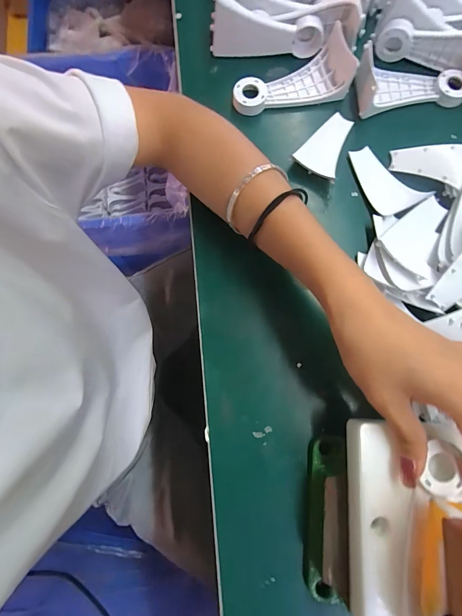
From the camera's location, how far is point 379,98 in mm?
334

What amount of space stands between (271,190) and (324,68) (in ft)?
0.660

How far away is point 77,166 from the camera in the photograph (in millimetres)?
235

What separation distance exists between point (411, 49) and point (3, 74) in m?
0.375

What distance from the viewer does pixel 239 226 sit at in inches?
10.44

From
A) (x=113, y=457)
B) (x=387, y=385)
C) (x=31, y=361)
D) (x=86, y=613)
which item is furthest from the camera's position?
(x=86, y=613)

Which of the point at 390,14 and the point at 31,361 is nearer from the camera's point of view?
the point at 31,361

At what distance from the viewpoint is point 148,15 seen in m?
1.064

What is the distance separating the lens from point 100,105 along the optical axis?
228 millimetres

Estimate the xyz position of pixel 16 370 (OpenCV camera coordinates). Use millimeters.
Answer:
(-167, 49, 249)

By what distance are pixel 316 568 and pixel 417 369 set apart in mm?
175

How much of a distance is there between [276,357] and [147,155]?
20.4cm

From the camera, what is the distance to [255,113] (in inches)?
13.04

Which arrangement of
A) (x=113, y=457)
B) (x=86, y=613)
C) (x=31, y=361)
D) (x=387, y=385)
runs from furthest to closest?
(x=86, y=613) > (x=113, y=457) > (x=31, y=361) > (x=387, y=385)

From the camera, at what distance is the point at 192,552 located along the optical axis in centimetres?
55.1

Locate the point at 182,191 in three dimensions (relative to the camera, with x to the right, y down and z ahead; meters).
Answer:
(-0.094, -0.227, 0.623)

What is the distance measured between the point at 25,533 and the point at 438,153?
1.556 ft

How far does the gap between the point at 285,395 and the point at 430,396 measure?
115 millimetres

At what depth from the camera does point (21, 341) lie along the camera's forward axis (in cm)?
25.0

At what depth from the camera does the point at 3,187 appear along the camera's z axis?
20.8cm

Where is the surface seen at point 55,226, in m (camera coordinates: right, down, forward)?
(-0.136, -0.063, 0.248)

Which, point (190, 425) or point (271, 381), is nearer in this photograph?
point (271, 381)

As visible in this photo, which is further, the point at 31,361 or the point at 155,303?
the point at 155,303
